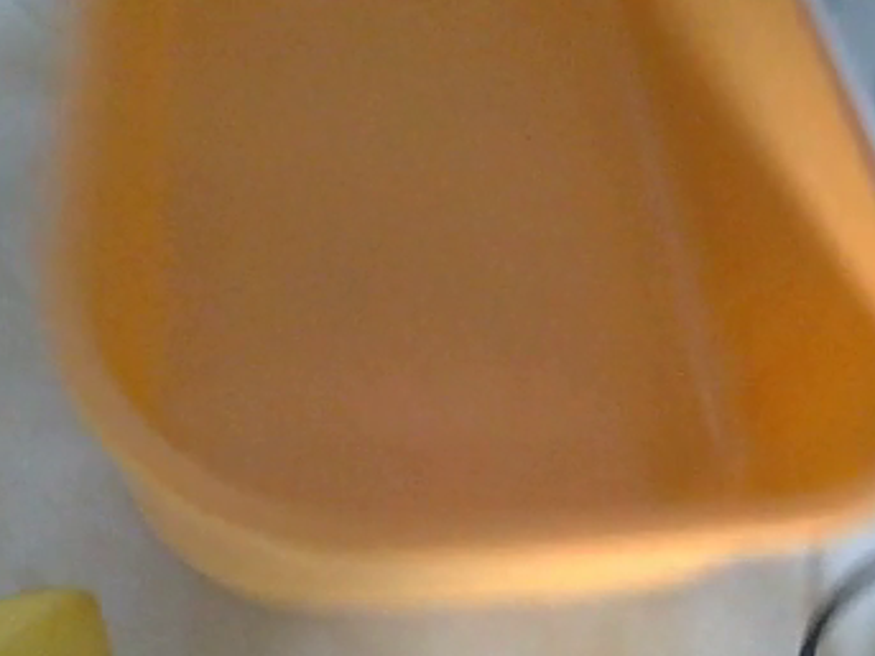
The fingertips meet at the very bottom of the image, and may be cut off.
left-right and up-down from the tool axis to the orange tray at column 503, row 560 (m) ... 0.006 left; 0.029 down
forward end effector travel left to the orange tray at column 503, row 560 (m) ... 0.045
